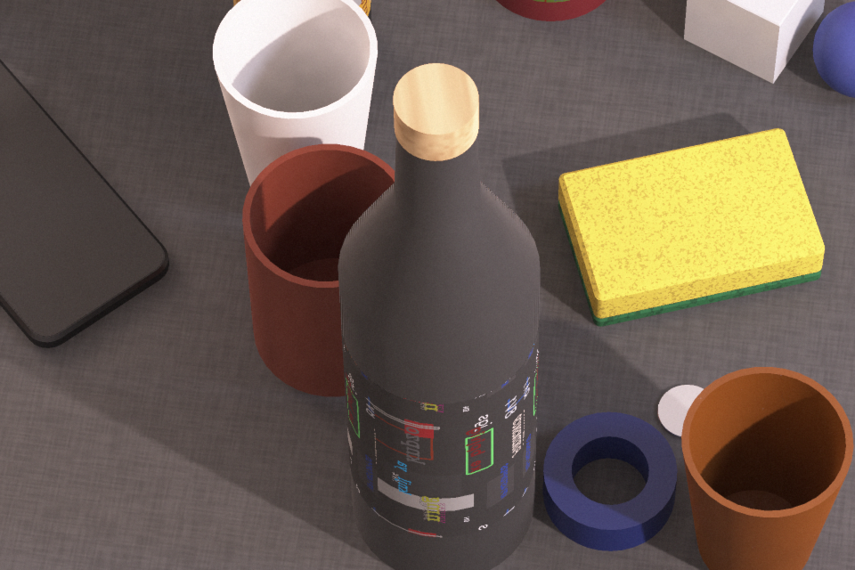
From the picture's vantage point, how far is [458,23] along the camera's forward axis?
5.696 ft

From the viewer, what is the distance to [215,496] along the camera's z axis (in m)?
1.614

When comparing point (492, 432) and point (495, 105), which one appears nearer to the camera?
point (492, 432)

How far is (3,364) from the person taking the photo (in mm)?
1648

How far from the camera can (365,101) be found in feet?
5.310

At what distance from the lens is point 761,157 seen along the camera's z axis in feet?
5.473

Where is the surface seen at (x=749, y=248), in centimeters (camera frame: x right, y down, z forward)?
(13.7, -1.5, 164.4)

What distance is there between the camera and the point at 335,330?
1591 mm

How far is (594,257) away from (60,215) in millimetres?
233

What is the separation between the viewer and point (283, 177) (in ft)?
5.256

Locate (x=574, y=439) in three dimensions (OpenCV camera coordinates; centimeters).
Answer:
(6.1, 6.4, 160.5)

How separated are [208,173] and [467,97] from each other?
360mm

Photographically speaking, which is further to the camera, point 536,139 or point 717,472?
point 536,139

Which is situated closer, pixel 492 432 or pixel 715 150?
pixel 492 432

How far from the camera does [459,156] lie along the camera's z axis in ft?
4.476

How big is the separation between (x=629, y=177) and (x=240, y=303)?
176 millimetres

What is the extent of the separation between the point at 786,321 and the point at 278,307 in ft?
0.738
